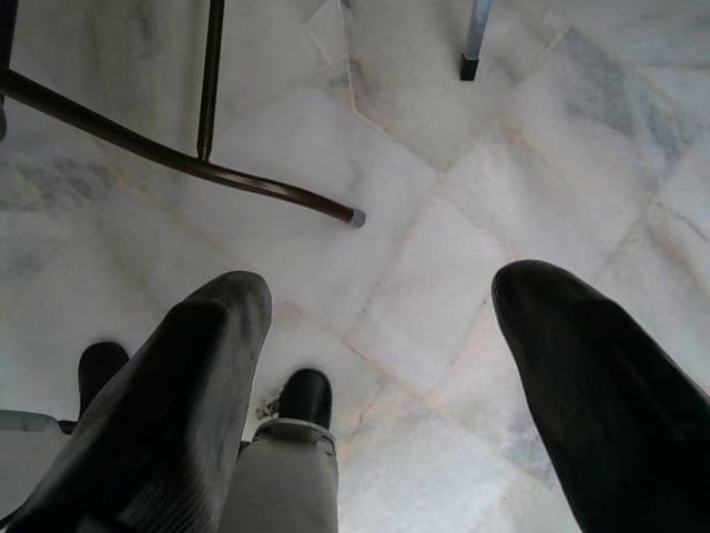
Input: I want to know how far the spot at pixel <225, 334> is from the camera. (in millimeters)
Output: ~72 mm.
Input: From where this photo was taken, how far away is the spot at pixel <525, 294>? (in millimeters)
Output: ~91 mm.
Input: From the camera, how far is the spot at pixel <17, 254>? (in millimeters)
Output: ~652 mm.
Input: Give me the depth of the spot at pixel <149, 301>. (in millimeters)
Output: ~650 mm.
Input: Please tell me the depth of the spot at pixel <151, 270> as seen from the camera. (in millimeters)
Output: ~657 mm.
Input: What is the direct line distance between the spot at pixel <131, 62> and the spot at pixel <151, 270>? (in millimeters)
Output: ~327 mm.
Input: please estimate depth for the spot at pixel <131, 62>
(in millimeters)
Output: ~691 mm.
